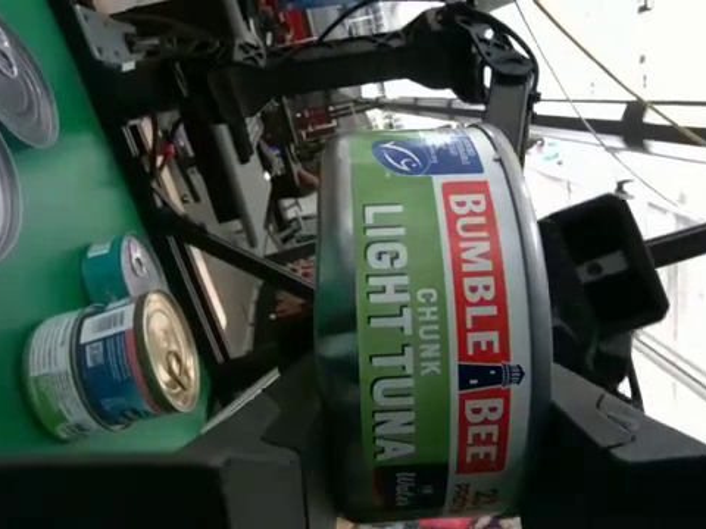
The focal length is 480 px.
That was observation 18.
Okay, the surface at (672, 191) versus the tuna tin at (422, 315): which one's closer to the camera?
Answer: tuna tin at (422, 315)
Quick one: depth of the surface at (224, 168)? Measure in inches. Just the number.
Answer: 33.2
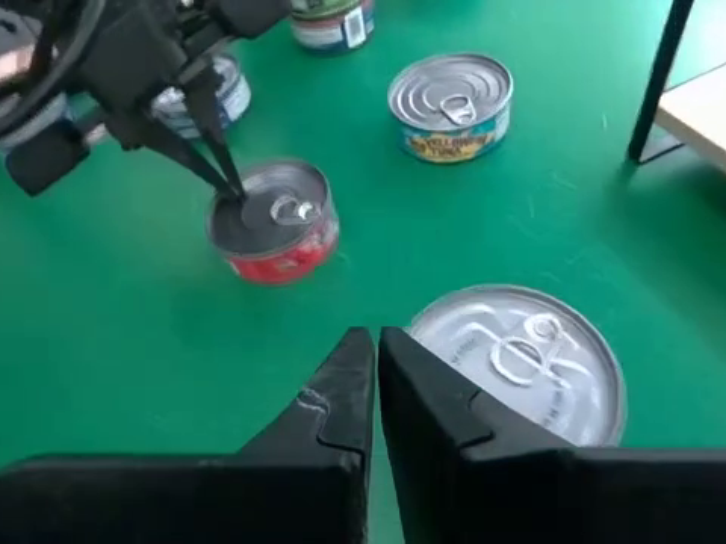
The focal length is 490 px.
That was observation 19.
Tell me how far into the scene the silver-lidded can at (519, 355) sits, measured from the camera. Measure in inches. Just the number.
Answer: 7.9
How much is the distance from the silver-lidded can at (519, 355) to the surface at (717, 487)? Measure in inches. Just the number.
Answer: 6.7
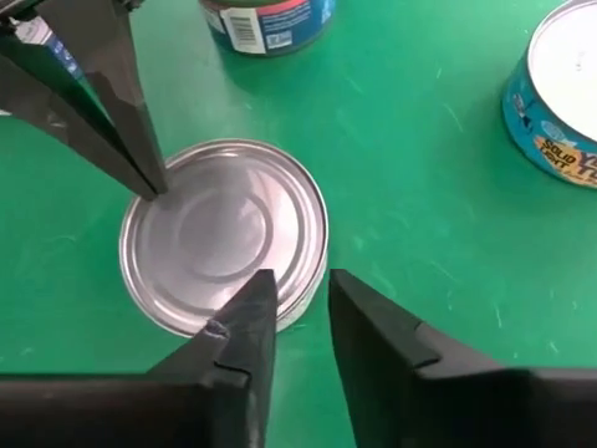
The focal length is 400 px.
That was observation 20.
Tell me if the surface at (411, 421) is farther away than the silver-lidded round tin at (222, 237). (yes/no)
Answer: no
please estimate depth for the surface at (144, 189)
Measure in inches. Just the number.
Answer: 6.0
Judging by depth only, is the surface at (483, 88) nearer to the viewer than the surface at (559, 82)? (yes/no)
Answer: no
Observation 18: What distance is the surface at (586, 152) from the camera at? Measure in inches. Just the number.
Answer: 123.5
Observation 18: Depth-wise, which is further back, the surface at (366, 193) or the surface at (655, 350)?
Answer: surface at (655, 350)
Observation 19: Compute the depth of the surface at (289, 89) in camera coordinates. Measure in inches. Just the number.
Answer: 17.6
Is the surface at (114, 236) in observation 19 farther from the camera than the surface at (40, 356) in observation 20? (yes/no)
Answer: yes
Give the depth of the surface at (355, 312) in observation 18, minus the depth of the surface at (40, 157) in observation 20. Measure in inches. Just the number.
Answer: -6.1
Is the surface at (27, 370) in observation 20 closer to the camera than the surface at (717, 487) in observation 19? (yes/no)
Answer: no
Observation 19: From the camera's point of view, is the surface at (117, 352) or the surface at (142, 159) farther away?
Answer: surface at (142, 159)
